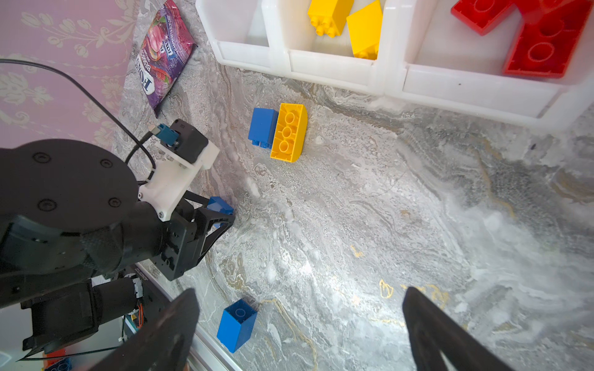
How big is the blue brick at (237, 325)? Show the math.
True span ≈ 5.1 cm
Edge pixels: (223, 311), (249, 338)
Span in the image = √((249 - 223)² + (338 - 311)²) = 37 px
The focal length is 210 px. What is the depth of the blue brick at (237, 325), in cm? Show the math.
Distance from the camera = focal length × true span / span in the image = 210 × 5.1 / 37 = 28.9 cm
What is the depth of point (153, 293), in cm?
38.8
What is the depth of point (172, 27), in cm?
36.7
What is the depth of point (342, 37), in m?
0.244
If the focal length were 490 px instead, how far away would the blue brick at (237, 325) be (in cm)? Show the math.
Distance from the camera = focal length × true span / span in the image = 490 × 5.1 / 37 = 67.5 cm
